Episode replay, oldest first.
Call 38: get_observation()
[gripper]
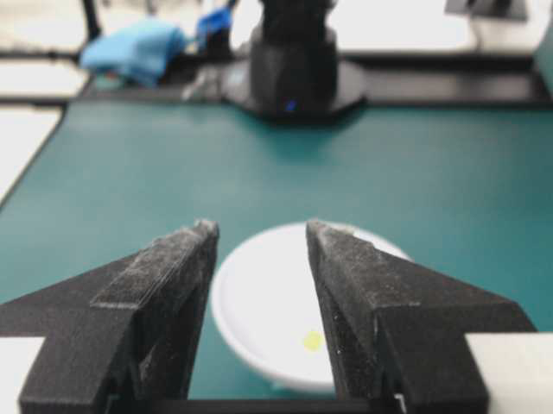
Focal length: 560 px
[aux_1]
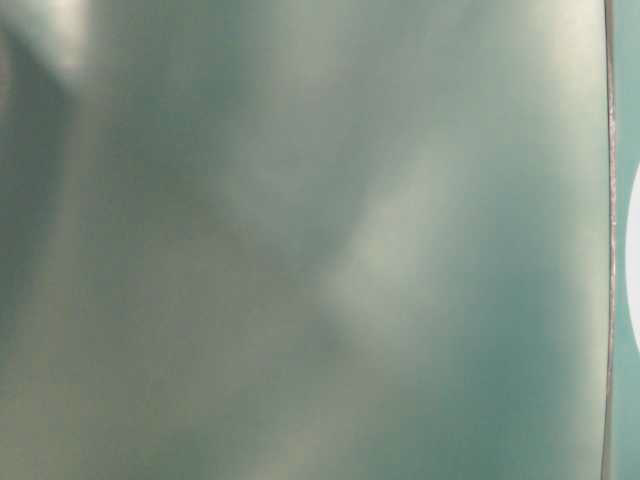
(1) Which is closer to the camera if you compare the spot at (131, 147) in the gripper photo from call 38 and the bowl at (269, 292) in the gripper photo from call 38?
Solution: the bowl at (269, 292) in the gripper photo from call 38
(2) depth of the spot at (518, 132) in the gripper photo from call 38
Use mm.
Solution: about 721 mm
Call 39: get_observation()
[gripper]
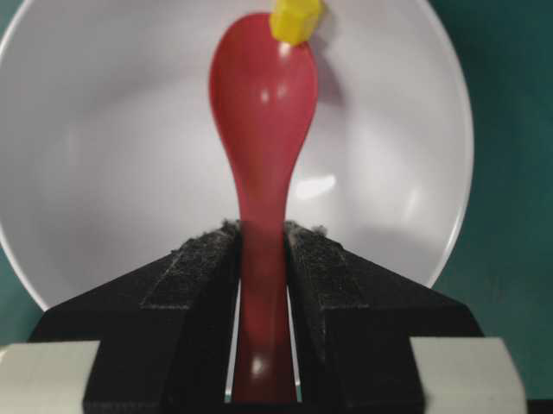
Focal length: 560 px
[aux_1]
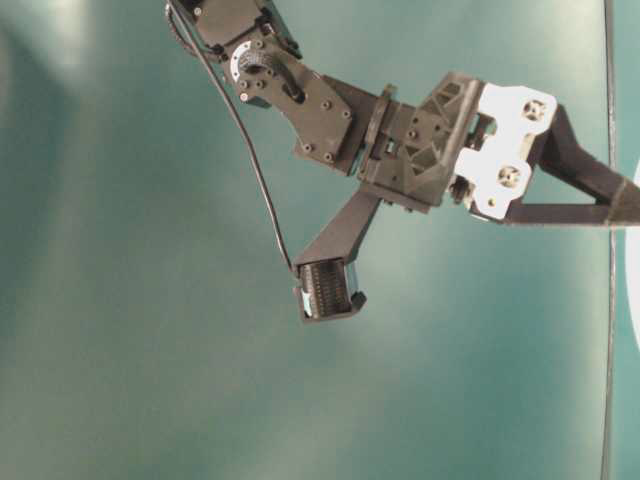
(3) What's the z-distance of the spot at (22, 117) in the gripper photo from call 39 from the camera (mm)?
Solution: about 183 mm
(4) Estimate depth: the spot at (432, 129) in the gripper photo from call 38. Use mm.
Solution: about 719 mm
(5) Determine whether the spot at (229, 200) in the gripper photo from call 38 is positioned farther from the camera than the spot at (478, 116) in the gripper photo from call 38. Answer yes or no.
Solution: no
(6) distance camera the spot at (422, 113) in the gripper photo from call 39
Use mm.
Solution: about 193 mm
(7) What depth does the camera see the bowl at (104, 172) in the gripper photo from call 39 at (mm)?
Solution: about 220 mm
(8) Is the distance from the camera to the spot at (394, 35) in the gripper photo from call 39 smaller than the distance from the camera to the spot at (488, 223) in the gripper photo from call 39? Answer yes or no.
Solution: yes
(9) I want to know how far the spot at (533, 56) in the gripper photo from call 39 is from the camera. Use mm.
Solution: about 228 mm
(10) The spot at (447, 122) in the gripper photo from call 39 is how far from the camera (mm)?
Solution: about 183 mm
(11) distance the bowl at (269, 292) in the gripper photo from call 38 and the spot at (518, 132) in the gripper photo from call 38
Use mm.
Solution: about 449 mm
